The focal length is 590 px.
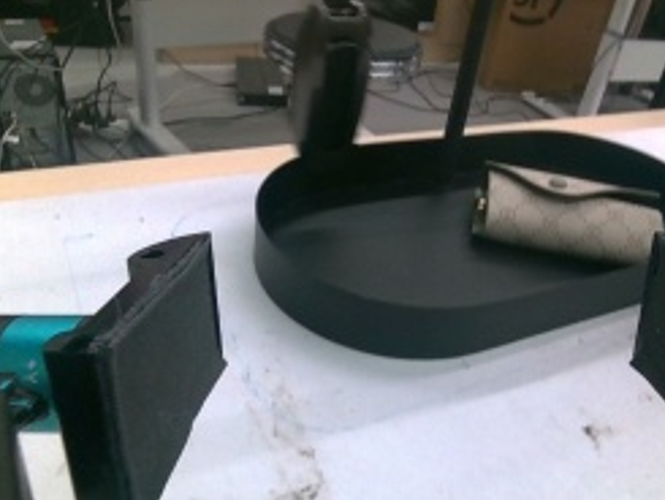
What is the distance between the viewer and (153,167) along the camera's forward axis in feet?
1.30

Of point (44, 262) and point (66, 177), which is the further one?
point (66, 177)

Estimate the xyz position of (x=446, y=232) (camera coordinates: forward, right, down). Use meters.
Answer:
(0.348, 0.068, -0.010)

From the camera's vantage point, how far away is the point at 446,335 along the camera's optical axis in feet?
0.82

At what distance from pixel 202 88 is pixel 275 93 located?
0.28 metres

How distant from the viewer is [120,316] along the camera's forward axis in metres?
0.07

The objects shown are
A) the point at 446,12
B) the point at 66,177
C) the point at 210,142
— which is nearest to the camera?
the point at 66,177

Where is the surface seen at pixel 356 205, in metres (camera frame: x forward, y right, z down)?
(0.361, 0.015, -0.027)

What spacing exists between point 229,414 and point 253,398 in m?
0.01

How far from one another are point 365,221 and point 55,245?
163mm

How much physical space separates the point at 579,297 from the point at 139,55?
1655 millimetres

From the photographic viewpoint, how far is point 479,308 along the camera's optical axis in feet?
0.81

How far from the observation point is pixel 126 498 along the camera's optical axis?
0.239 feet

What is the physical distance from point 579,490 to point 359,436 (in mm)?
83

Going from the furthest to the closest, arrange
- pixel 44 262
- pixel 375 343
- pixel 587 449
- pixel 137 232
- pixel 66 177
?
pixel 66 177 > pixel 137 232 > pixel 44 262 > pixel 375 343 > pixel 587 449

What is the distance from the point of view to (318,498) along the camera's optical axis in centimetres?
19.7

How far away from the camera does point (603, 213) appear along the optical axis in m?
0.33

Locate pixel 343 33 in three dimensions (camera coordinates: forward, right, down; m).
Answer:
(0.284, 0.006, -0.103)

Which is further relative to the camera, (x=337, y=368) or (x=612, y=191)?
(x=612, y=191)

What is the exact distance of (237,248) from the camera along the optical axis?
315mm

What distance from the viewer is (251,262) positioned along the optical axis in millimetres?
305

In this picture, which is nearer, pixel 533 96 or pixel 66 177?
pixel 66 177

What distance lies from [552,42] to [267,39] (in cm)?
185.6
